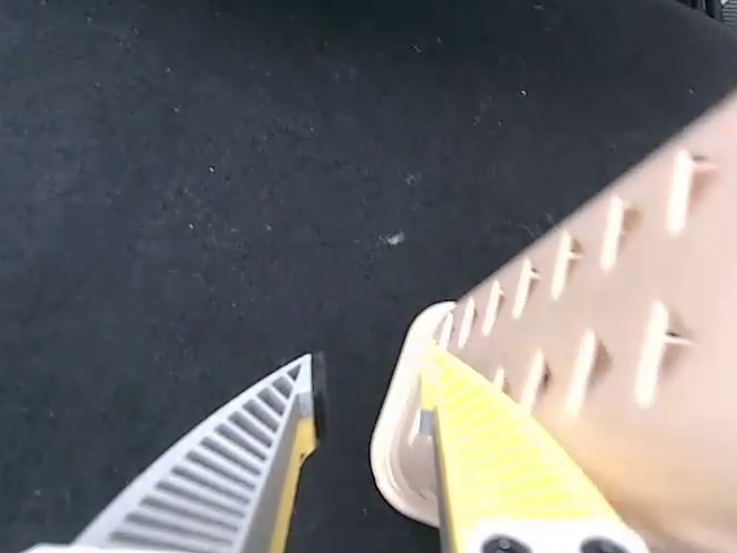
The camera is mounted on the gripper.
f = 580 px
the surface at (231,378) rearward offset from the surface at (598,509): 12.4 centimeters
the surface at (201,134) rearward offset from the surface at (459,456): 14.6 centimeters
the surface at (195,22) rearward offset from the surface at (123,506): 18.0 centimeters
the surface at (507,249) z-depth: 24.6 centimeters
